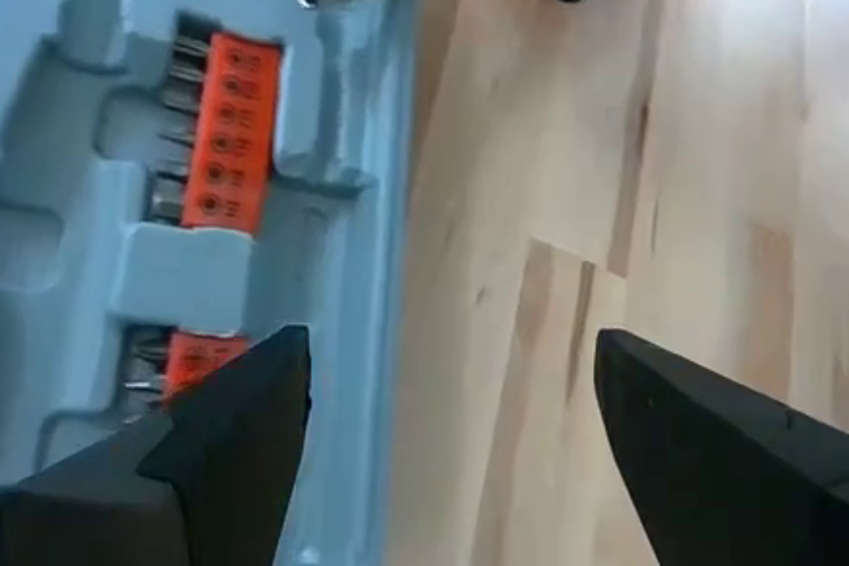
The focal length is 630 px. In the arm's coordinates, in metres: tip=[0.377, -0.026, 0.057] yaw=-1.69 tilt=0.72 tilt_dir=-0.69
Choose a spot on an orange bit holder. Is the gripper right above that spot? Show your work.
Orange bit holder: pixel (229, 103)
Spot straight below the gripper: (330, 366)
Gap right in the image ≈ -0.034 m
Gap up in the image ≈ 0.062 m
Image right, in the arm's axes = (cos(yaw), sin(yaw)) = (cos(-1.69), sin(-1.69)) = (-0.119, -0.993)
Image up, in the arm's axes = (-sin(yaw), cos(yaw)) = (0.993, -0.119)
Move = gap right · image right + gap up · image up = -0.034 · (-0.119, -0.993) + 0.062 · (0.993, -0.119) = (0.066, 0.026) m
New position = tip + move = (0.377, -0.026) + (0.066, 0.026) = (0.443, 0.000) m
Distance to move = √(0.066² + 0.026²) = 0.071 m
Lined up (within 0.02 m)? 0.071 ≥ 0.02, so no
